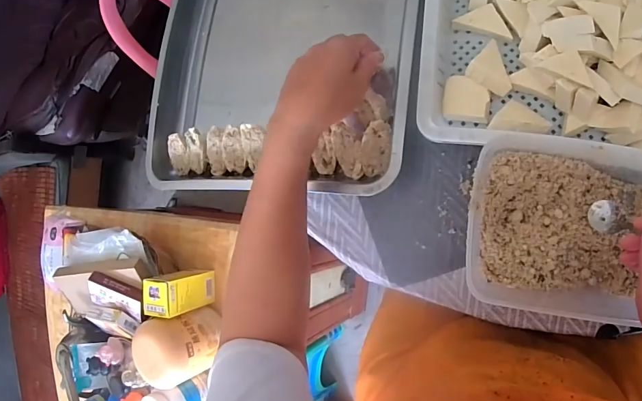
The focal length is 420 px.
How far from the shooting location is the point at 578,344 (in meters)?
0.37

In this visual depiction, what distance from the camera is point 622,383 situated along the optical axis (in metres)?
0.34

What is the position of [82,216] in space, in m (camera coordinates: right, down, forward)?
(-0.578, 0.000, 0.895)

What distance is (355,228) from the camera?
45.9 cm

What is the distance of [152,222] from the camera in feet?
2.55

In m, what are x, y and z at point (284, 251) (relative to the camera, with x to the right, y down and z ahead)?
(-0.030, 0.041, 0.344)

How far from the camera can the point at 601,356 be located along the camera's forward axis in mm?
354

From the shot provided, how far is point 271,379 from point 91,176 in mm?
1322

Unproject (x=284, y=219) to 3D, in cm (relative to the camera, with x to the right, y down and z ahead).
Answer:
(-3.0, 1.5, 34.4)

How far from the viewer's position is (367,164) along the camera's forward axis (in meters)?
0.43

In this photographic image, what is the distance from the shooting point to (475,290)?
1.102 ft

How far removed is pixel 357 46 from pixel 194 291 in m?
0.44

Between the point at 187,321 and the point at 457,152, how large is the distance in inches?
18.19

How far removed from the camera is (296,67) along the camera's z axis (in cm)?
36.8

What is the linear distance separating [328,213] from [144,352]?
13.73 inches

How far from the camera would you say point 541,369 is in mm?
320
